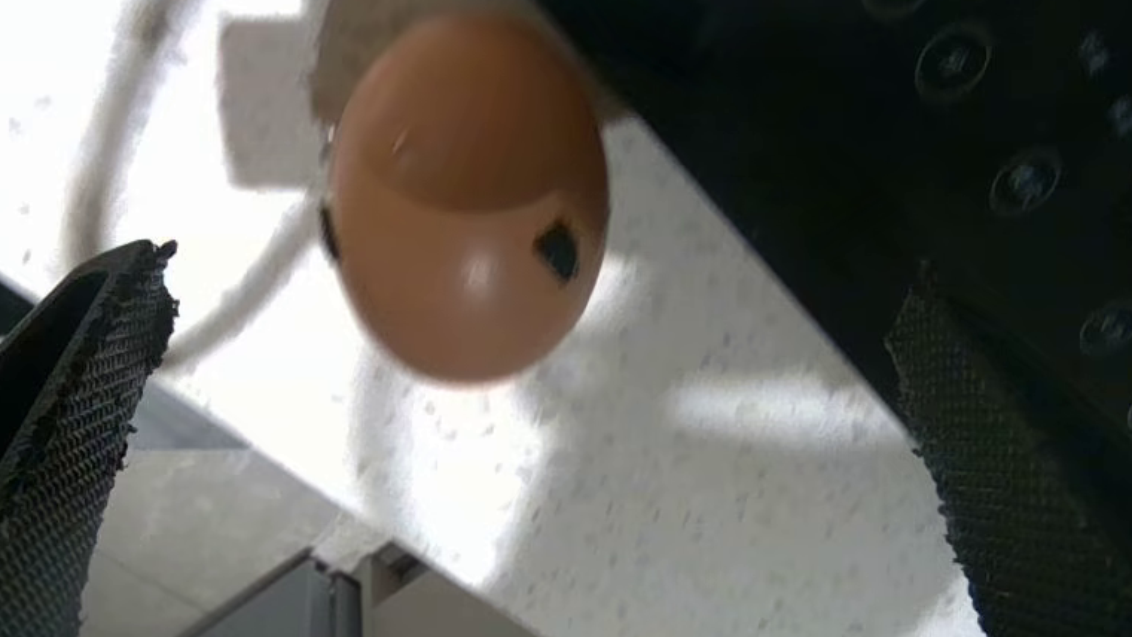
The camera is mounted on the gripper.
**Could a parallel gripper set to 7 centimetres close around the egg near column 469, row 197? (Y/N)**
Y

